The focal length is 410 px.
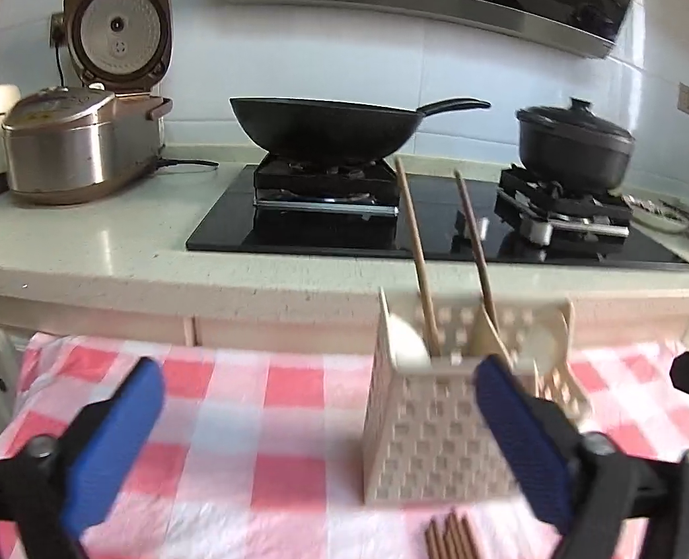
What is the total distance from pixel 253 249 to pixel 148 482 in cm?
27.1

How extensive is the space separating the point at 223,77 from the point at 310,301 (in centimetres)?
68.4

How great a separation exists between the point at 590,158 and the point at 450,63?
0.436 m

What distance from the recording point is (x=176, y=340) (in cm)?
42.5

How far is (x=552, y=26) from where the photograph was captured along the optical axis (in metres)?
0.708

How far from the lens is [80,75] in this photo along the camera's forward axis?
27.35 inches

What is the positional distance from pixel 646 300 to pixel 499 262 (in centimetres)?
21.9

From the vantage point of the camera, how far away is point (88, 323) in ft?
1.327

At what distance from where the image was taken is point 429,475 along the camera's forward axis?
0.255 metres

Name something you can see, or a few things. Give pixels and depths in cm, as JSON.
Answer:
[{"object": "desk", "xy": [256, 510], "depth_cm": 26.3}, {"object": "white utensil caddy", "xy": [428, 437], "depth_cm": 23.5}]

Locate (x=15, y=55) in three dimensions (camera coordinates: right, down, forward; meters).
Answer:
(-0.884, -0.592, 0.703)

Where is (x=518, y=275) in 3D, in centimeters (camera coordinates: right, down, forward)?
(20.3, -0.2, 44.7)

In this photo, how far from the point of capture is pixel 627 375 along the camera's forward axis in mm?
422

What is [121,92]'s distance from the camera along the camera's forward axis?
73.1 cm

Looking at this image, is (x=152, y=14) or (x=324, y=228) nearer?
(x=324, y=228)

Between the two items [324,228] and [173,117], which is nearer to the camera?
[324,228]

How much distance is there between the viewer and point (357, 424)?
1.172ft
